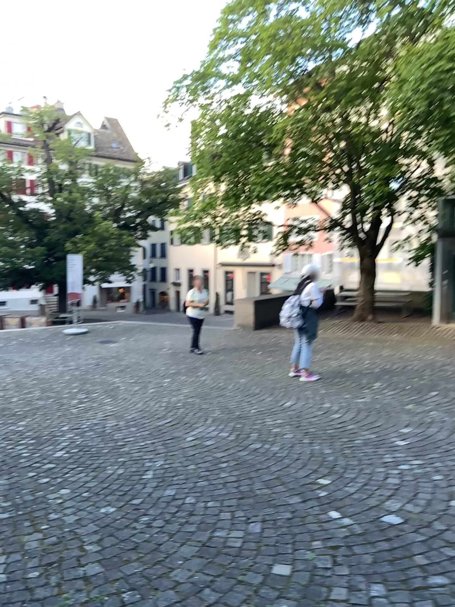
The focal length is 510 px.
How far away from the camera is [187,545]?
252cm

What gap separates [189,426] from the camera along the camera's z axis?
4.61 metres

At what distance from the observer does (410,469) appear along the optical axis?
333 centimetres

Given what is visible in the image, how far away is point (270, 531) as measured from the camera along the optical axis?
8.59 feet

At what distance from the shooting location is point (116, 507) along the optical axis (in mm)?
2980

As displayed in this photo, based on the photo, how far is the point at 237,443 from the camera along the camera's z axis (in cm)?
408

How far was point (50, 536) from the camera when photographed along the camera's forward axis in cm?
269

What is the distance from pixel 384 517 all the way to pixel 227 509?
2.80 feet

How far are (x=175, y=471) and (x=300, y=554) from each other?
133 centimetres

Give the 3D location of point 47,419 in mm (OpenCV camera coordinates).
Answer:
(-1753, 1202, 4969)

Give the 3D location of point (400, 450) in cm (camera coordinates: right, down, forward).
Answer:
(126, 111, 368)

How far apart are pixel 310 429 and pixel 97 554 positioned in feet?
7.59

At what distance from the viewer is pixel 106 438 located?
4.33 m

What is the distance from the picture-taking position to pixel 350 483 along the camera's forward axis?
315 cm

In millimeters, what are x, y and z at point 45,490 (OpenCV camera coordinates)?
(-1175, 1255, 3287)
